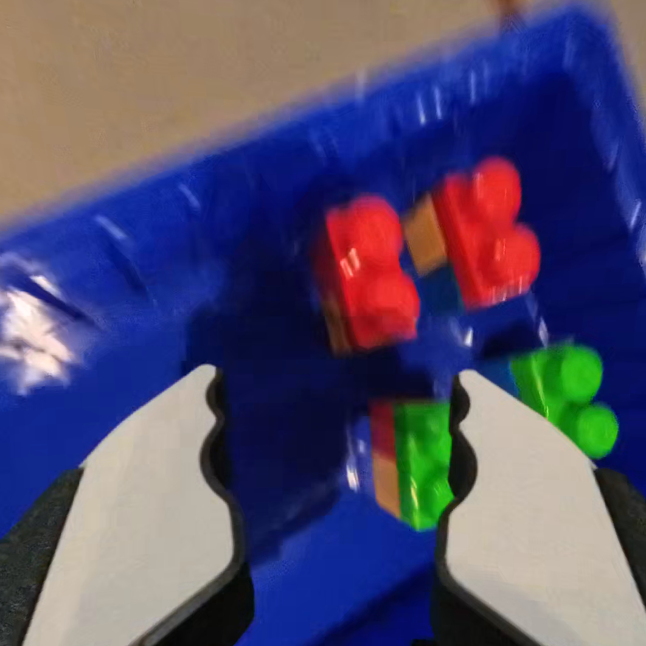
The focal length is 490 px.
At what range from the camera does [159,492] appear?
0.081m

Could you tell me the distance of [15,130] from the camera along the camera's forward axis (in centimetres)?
28.1

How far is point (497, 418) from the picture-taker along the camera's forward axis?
99 millimetres

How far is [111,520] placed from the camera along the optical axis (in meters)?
0.076

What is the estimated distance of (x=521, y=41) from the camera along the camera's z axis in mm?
238

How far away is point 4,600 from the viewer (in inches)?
2.46

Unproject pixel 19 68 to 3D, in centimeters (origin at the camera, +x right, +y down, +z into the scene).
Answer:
(-15.4, -12.3, 28.5)

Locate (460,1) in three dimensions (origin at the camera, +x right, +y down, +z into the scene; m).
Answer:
(0.089, -0.195, 0.349)

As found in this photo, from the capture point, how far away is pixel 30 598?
0.205ft

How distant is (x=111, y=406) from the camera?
0.879ft

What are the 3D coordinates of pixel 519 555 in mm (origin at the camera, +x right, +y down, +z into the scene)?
(29, 35, 66)

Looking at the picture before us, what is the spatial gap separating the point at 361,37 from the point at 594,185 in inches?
6.56

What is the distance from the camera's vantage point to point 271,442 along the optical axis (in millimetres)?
283
